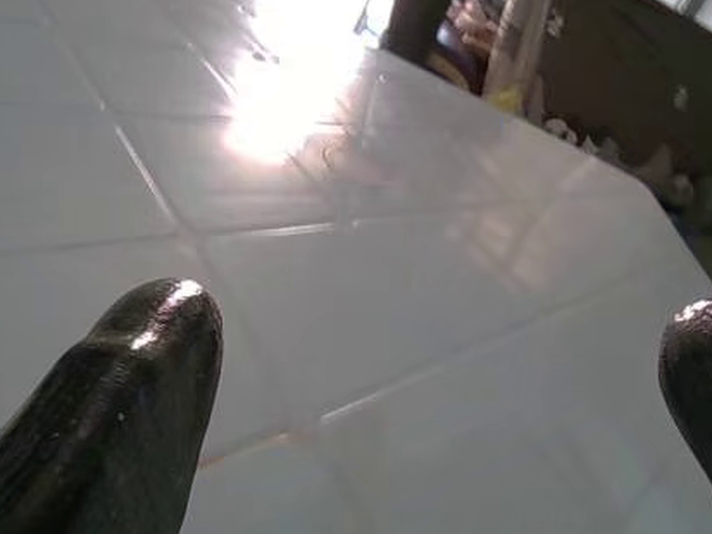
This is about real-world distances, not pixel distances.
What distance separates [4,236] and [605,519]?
27.1cm

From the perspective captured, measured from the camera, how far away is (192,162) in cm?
39.4

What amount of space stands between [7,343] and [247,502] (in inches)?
3.76

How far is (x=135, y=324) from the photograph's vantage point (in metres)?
0.084

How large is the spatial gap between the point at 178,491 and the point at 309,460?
6.80 inches

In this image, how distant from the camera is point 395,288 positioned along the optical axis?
379 mm

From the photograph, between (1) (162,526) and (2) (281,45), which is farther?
(2) (281,45)

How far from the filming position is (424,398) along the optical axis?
1.010 feet

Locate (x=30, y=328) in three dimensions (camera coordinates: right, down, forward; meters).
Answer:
(-0.111, 0.021, 0.247)

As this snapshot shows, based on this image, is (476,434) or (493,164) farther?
(493,164)

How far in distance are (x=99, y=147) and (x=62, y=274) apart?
11.1 centimetres

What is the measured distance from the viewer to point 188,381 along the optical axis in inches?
3.39

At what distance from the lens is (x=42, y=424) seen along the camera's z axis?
0.069m

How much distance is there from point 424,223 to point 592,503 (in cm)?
22.1

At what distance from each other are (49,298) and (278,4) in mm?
588

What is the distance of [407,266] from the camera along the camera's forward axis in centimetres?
40.6

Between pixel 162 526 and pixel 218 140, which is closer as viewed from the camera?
pixel 162 526

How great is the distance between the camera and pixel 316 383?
0.939ft

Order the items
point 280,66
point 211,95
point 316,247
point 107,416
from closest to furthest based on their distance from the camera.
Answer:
point 107,416, point 316,247, point 211,95, point 280,66

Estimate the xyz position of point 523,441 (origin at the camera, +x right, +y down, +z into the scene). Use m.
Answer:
(0.076, 0.079, 0.314)

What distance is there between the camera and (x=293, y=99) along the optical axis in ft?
1.817

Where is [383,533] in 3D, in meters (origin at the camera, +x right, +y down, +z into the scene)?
(0.010, 0.090, 0.237)

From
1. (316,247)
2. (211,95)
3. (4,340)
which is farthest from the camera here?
(211,95)
